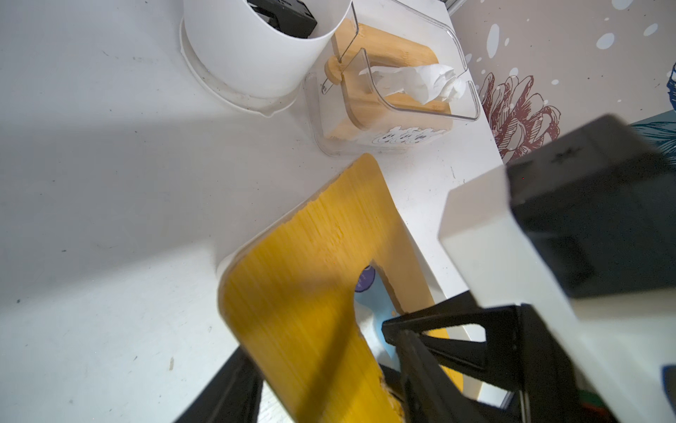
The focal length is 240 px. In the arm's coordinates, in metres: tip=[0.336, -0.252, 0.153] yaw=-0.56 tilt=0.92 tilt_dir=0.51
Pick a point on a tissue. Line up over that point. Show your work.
Tissue: at (428, 83)
Spot straight below the gripper: (334, 341)
Offset right in the image ≈ 0.095 m
Offset up in the image ≈ 0.170 m
Image right, in the arm's axes = (cos(yaw), sin(yaw)) = (cos(-0.56), sin(-0.56)) = (0.847, -0.531)
Image up, in the arm's axes = (-sin(yaw), cos(yaw)) = (0.531, 0.847)
Move = offset right × image right + offset up × image up = 0.095 × (0.847, -0.531) + 0.170 × (0.531, 0.847) = (0.171, 0.094) m
Goal = tip + move = (0.336, -0.252) + (0.171, 0.094) = (0.507, -0.158) m
Distance to move = √(0.171² + 0.094²) = 0.195 m
Lined up before moving (within 0.02 m)? 0.195 ≥ 0.02, so no
